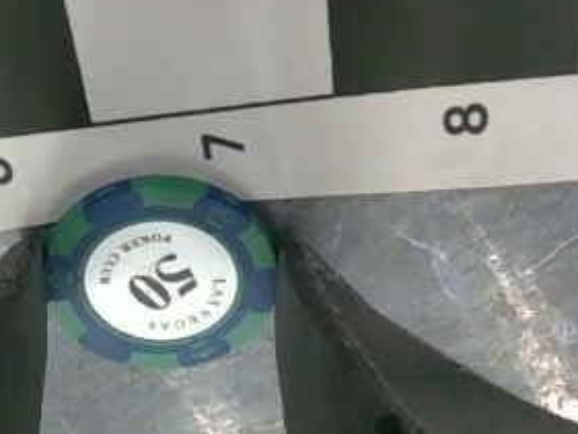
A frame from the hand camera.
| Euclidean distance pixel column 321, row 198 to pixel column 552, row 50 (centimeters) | 4 |
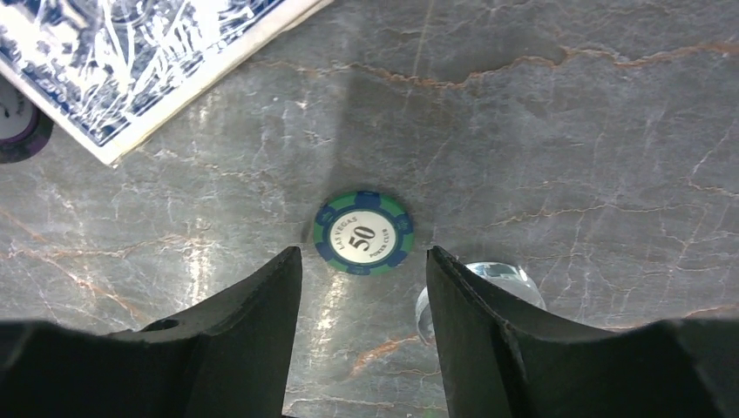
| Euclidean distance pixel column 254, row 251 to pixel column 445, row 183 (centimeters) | 8 |
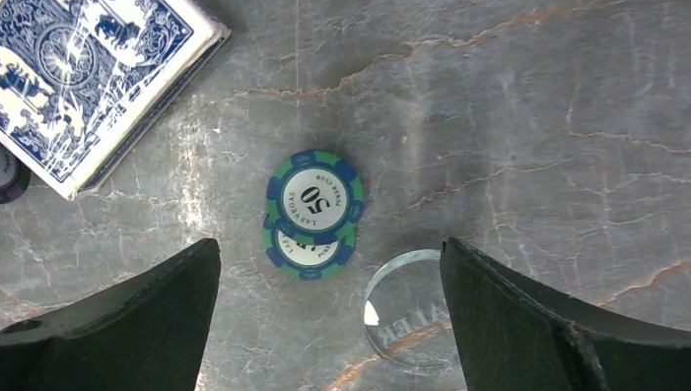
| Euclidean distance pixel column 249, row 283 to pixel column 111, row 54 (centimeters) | 11 |
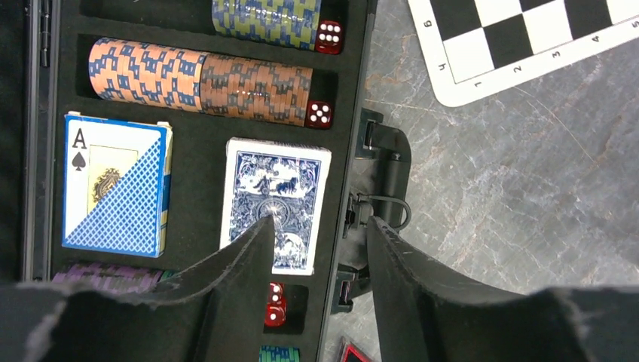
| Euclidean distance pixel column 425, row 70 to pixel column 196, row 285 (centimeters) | 26 |
